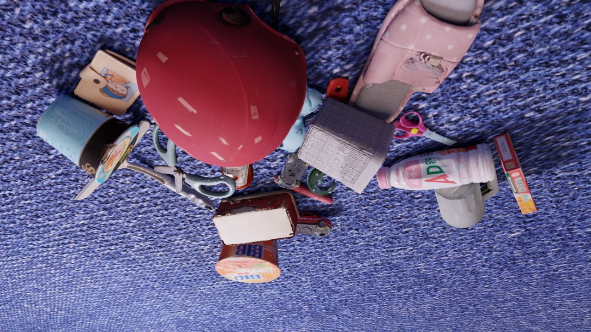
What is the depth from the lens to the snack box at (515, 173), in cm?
74.9
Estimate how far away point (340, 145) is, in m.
0.593
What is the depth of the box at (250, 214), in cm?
88.9
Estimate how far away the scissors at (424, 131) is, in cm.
71.3
